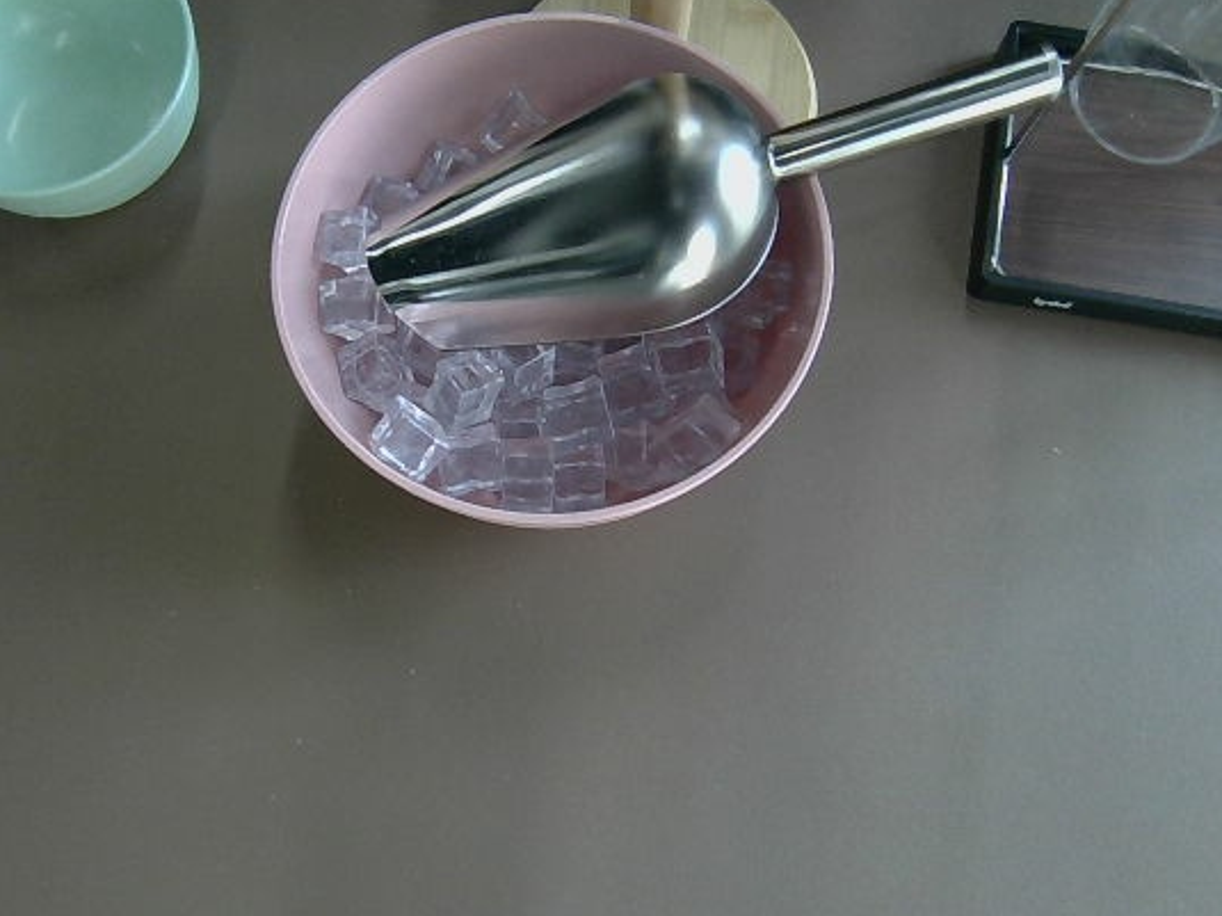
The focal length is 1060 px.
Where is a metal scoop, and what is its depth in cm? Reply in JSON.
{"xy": [601, 204], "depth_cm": 36.5}
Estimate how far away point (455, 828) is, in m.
0.420
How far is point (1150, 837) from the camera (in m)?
0.406
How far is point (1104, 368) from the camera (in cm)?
45.1
